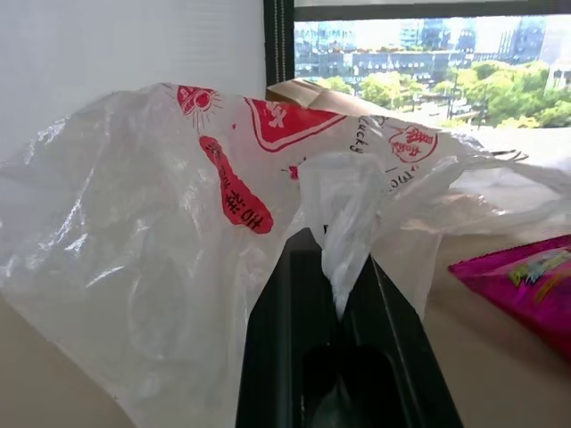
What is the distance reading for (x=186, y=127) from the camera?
6.21 inches

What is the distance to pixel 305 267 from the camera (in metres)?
0.07

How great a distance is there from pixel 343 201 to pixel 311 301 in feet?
0.08

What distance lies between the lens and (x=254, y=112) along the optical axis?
170 millimetres

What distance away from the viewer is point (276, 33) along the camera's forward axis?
77.9 cm

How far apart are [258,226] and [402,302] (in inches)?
3.11

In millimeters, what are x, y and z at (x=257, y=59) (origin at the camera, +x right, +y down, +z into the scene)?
(-59, -337, 769)

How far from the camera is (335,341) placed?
61 mm

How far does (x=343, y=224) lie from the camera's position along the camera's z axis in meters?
0.07

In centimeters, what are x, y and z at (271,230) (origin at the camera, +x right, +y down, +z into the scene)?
(-0.5, 0.6, 13.5)

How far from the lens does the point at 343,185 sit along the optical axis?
8.0 cm

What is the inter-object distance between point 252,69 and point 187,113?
2.193 feet

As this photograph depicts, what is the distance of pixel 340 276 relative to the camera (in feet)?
0.22

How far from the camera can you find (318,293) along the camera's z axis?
0.06m

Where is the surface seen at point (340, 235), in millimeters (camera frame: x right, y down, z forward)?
(11, 4, 70)
